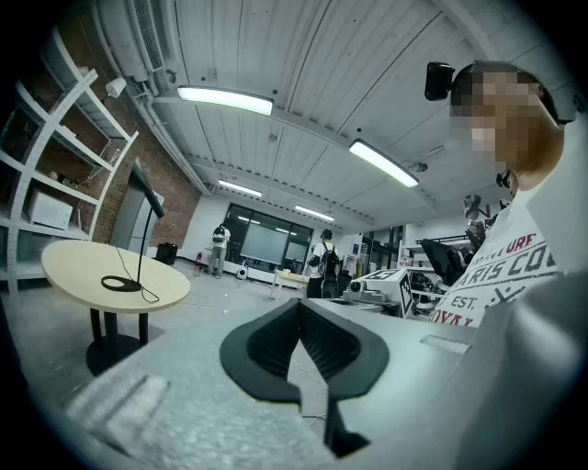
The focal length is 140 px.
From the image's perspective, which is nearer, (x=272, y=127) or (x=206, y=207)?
(x=272, y=127)

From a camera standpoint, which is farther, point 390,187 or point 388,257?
point 388,257

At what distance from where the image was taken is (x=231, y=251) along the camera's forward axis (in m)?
4.601

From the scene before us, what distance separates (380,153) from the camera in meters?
1.305

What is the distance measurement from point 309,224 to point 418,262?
3.794 meters

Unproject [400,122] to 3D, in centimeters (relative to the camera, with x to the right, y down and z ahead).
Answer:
(121.1, -125.5, 108.8)

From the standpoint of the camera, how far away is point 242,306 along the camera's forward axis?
2281mm

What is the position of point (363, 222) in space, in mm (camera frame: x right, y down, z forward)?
(2035, -293, 3786)

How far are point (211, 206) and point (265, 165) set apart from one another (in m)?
2.854

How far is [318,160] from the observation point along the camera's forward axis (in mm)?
2211

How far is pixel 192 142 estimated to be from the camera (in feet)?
7.588

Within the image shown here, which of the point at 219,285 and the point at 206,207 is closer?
the point at 219,285

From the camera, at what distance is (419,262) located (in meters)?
2.259

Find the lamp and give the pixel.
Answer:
(154,202)

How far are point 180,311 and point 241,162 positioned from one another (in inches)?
118.09

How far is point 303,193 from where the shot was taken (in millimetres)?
3431

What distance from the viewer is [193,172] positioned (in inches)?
114.41

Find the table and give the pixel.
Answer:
[74, 266]

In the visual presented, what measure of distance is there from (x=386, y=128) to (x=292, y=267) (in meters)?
4.749
